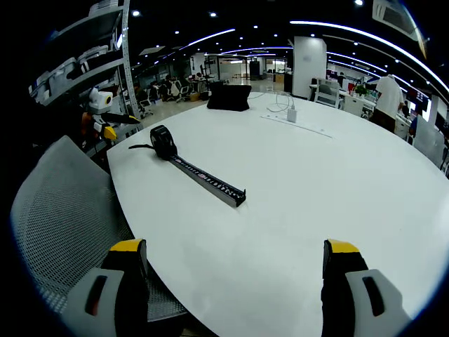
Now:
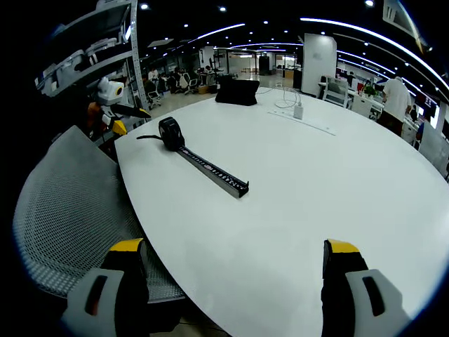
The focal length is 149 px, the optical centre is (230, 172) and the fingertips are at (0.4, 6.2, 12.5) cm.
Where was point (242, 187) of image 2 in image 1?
[239, 195]
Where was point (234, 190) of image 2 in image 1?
[231, 199]
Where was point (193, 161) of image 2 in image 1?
[186, 171]
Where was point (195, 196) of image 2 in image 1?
[190, 207]
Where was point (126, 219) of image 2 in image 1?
[120, 232]
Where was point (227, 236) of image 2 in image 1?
[226, 244]
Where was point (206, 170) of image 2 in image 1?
[200, 179]
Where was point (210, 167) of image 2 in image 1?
[205, 176]
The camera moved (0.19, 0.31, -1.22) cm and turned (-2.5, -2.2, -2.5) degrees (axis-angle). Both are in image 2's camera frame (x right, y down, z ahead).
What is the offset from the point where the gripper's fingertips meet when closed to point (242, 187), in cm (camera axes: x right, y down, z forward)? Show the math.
Match in image 1: (239, 195)
Lens distortion: small
With the camera's turn undone = (239, 195) rotated by (2.5, 2.2, 2.5) degrees = (244, 189)
Parallax in x = 244 - 242 = 2 px, too small to triangulate
Estimated depth: about 25.9 cm
Right of the camera = (x - centre x) * depth / focal length = (242 - 230) * 25.9 / 149 = 2.1 cm
Down from the camera = (y - centre y) * depth / focal length = (187 - 172) * 25.9 / 149 = 2.6 cm
Offset = (right, down, depth) - fingertips = (2.1, 2.6, 25.9) - (0.4, 6.2, 12.5) = (1.7, -3.6, 13.4) cm
Between the fingers? no
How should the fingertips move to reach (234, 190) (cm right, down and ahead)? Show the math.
Match in image 1: (231, 199)
Lens distortion: small
With the camera's turn undone = (231, 199) rotated by (2.5, 2.2, 2.5) degrees = (236, 192)
Parallax in x = 236 - 234 = 2 px, too small to triangulate
Estimated depth: about 25.7 cm
Right of the camera = (x - centre x) * depth / focal length = (234 - 230) * 25.7 / 149 = 0.7 cm
Down from the camera = (y - centre y) * depth / focal length = (190 - 172) * 25.7 / 149 = 3.1 cm
Offset = (right, down, depth) - fingertips = (0.7, 3.1, 25.7) - (0.4, 6.2, 12.5) = (0.3, -3.1, 13.2) cm
Between the fingers? no
